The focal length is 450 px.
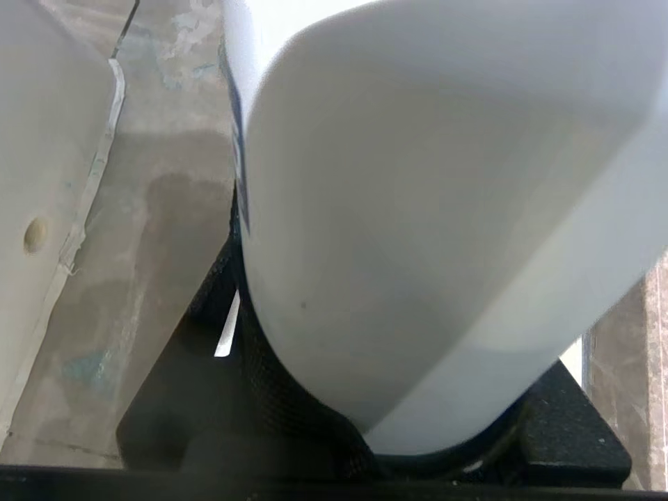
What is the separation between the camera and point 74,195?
235 mm

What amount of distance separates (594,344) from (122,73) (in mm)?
312

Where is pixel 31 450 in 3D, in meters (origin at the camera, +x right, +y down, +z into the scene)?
(-0.152, 0.100, 0.213)

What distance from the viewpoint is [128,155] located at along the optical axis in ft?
0.852

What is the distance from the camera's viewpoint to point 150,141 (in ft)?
0.867

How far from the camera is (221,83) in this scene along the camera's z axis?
28.0 centimetres

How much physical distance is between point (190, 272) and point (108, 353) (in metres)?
0.060

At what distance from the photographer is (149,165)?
260 millimetres

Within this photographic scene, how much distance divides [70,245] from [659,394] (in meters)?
0.307

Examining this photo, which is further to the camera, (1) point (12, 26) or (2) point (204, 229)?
(2) point (204, 229)

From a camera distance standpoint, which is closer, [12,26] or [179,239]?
[12,26]

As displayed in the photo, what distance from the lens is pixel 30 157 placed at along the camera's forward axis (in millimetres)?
197

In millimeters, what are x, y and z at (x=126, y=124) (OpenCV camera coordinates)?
(-127, -76, 265)

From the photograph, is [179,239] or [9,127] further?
[179,239]

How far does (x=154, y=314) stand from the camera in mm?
238

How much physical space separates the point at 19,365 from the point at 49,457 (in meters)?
0.048

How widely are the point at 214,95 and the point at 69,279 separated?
0.140 metres

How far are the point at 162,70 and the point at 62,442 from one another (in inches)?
8.77

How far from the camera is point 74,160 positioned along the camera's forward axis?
0.230 metres

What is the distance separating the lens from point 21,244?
20.0 centimetres

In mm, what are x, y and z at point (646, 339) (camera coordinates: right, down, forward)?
(152, 44, 227)
